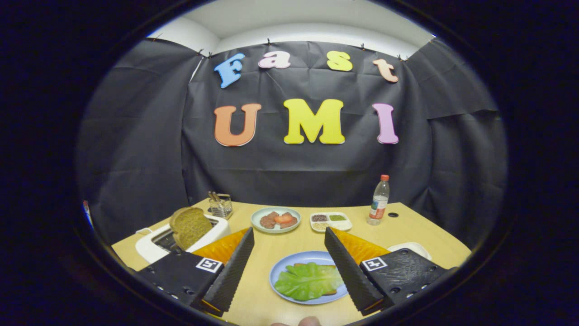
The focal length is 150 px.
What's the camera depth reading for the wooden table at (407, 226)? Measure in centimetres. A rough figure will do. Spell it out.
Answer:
Forty centimetres
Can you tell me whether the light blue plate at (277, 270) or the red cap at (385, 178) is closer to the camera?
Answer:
The light blue plate
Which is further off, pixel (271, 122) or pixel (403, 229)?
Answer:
Pixel (271, 122)
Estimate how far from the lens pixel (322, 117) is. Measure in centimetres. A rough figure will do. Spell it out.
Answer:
Eighty centimetres
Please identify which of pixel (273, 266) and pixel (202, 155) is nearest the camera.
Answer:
Pixel (273, 266)
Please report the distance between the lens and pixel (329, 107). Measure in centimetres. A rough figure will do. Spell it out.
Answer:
Seventy-nine centimetres
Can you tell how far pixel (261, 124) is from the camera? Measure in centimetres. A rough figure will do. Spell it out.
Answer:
Eighty-two centimetres
